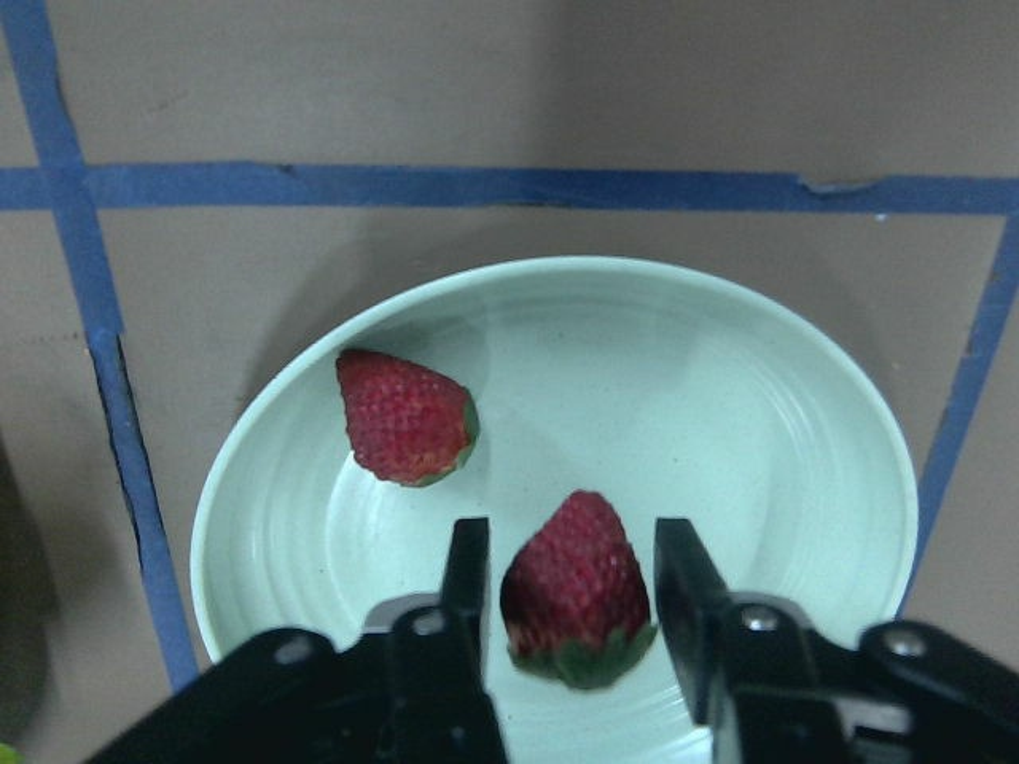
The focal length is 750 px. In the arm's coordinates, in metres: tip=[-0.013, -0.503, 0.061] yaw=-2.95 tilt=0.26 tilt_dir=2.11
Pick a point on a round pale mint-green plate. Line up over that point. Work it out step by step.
Round pale mint-green plate: pixel (656, 385)
Going straight down, the gripper lands at: (575, 560)
Error right in the picture ≈ 0.028 m
Error up in the picture ≈ 0.016 m
Picture right, in the arm's axes = (cos(yaw), sin(yaw)) = (cos(-2.95), sin(-2.95)) = (-0.982, -0.190)
Picture up, in the arm's axes = (-sin(yaw), cos(yaw)) = (0.190, -0.982)
Move = error right * picture right + error up * picture up = 0.028 * (-0.982, -0.190) + 0.016 * (0.190, -0.982) = (-0.024, -0.021) m
New position = tip + move = (-0.013, -0.503) + (-0.024, -0.021) = (-0.037, -0.524) m
Length of the move = sqrt((-0.024)^2 + (-0.021)^2) = 0.032 m
Lined up to begin with (within 0.02 m)? 0.032 >= 0.02, so no
